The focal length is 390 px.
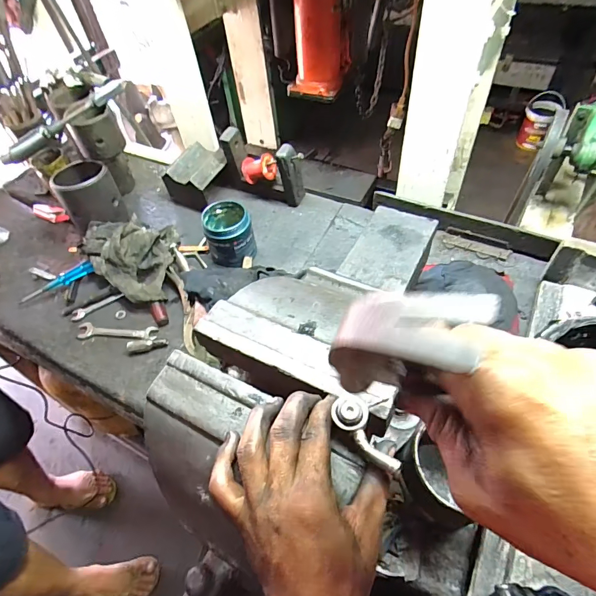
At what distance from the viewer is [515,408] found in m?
0.142

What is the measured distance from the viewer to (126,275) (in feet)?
2.523

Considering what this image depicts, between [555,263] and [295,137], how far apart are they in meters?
2.220

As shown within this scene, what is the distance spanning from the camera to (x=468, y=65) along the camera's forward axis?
2.214 feet

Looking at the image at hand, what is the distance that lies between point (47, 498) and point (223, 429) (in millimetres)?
1301

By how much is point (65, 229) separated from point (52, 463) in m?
0.977

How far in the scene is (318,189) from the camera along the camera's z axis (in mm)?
1161

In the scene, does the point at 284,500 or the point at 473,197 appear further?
the point at 473,197

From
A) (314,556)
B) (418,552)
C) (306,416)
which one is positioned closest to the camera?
(314,556)

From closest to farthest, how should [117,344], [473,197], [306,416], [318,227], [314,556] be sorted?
[314,556] < [306,416] < [117,344] < [318,227] < [473,197]

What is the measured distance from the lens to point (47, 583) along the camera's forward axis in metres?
1.002

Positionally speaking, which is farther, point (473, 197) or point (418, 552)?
point (473, 197)

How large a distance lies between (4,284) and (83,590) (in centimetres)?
86.8

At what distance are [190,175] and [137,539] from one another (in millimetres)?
1129

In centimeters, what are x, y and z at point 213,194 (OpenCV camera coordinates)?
(-20.0, -24.4, 92.9)

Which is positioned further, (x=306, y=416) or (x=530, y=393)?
(x=306, y=416)

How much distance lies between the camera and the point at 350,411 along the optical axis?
0.292 m

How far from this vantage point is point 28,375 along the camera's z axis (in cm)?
111.3

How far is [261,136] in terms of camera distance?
141.9cm

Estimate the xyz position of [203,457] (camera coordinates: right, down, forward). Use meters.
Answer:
(-0.076, 0.129, 0.318)

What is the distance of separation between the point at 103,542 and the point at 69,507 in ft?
0.564

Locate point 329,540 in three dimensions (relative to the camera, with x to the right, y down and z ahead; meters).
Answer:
(0.019, 0.148, 0.239)

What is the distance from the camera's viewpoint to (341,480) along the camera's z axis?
290 mm
